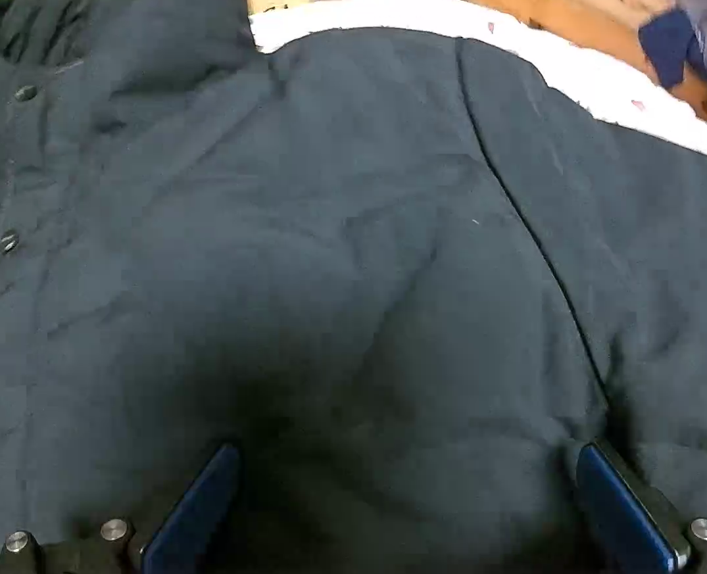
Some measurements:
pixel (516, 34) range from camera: 29cm.
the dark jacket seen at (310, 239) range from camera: 12cm.
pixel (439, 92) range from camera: 16cm.
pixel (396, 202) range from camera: 13cm.
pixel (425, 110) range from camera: 15cm.
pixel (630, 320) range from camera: 10cm.
